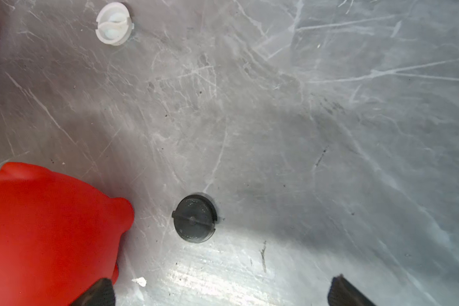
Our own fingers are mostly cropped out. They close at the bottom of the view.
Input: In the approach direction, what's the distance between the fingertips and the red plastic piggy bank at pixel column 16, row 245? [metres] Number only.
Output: 0.023
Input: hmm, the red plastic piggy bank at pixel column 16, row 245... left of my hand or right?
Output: left
